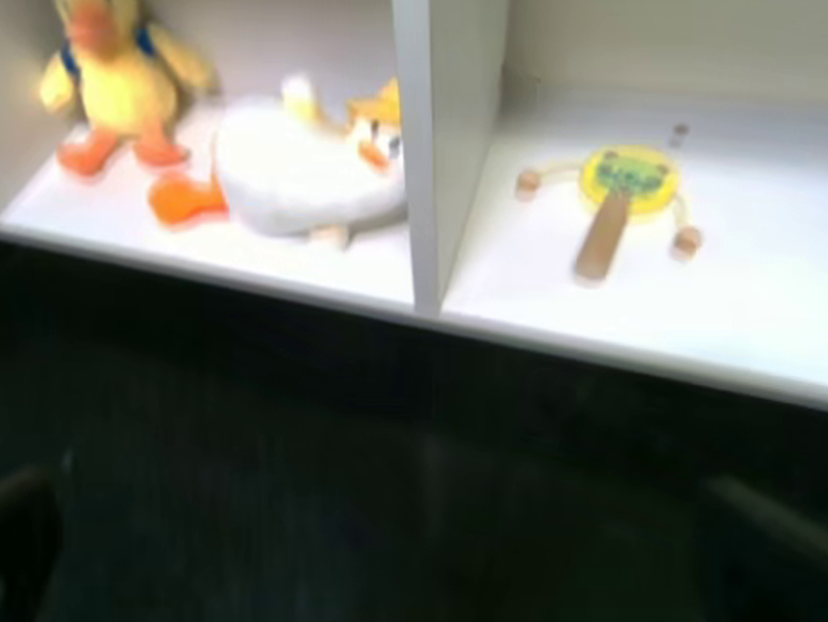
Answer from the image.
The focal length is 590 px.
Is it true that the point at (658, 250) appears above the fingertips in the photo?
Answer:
Yes.
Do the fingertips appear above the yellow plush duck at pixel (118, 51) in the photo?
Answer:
No.
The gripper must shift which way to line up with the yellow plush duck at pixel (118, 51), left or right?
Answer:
Left.
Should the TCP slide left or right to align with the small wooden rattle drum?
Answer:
Right.
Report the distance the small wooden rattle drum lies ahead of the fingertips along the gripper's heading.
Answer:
26.1 cm.
